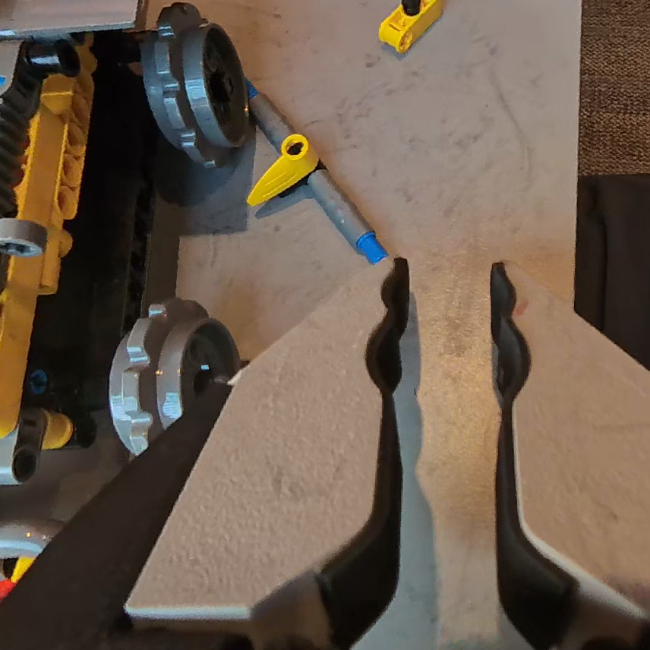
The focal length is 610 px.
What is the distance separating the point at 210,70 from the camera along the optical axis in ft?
0.56

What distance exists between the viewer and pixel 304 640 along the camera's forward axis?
69 mm

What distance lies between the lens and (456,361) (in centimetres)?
15.5

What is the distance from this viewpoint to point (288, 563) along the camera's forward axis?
0.07m

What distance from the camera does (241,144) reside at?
0.619 feet
